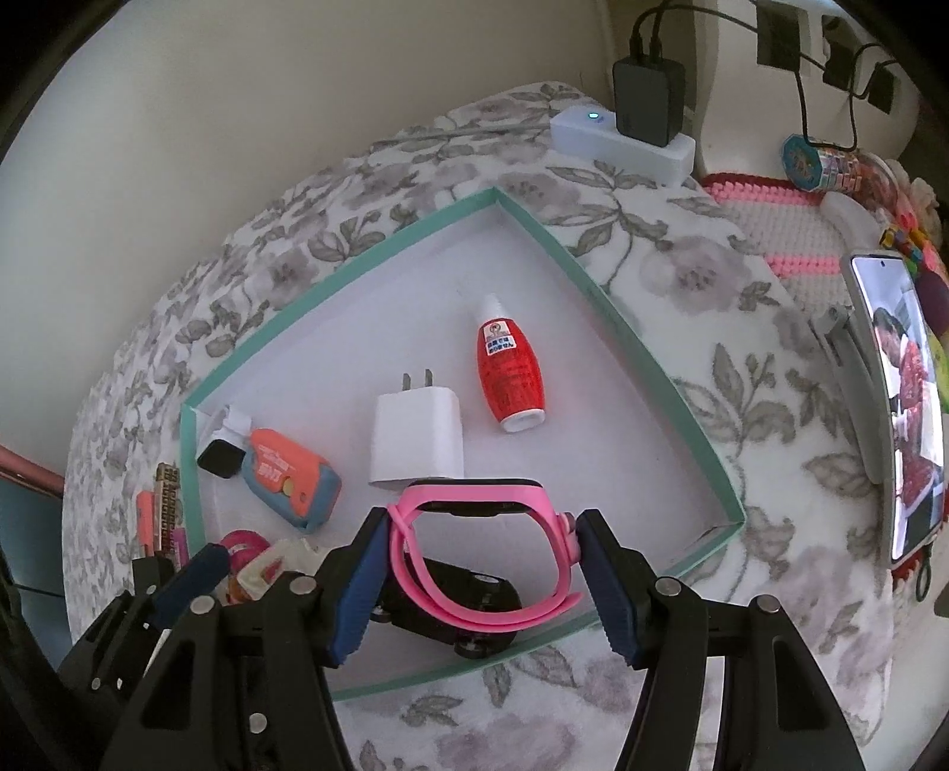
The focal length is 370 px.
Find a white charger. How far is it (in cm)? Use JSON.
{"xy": [416, 429], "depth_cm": 15.8}
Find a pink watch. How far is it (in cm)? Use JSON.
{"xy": [459, 496], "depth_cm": 11.3}
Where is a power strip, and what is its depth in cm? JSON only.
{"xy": [581, 132], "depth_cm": 21.3}
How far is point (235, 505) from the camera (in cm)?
21.0
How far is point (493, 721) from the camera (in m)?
0.131
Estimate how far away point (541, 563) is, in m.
0.151
